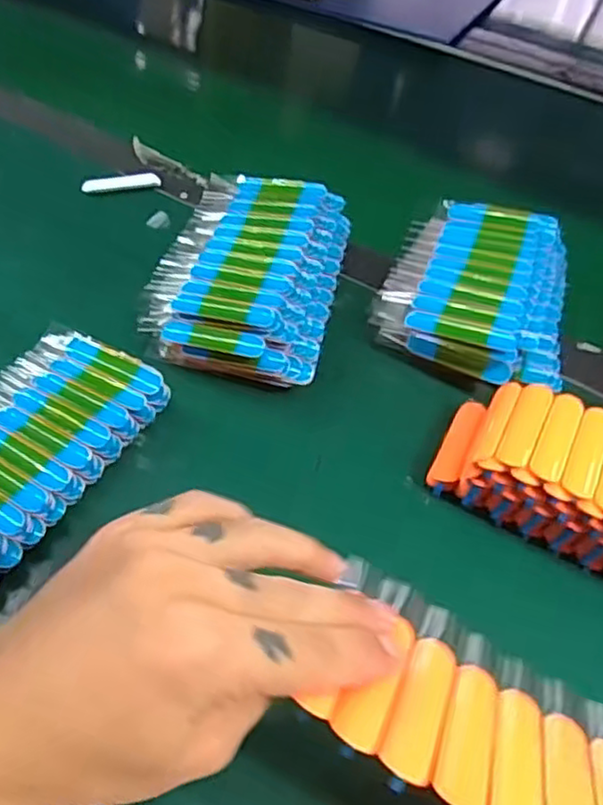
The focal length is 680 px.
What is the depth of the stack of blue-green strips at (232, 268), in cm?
43.8
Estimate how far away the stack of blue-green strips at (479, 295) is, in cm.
44.3
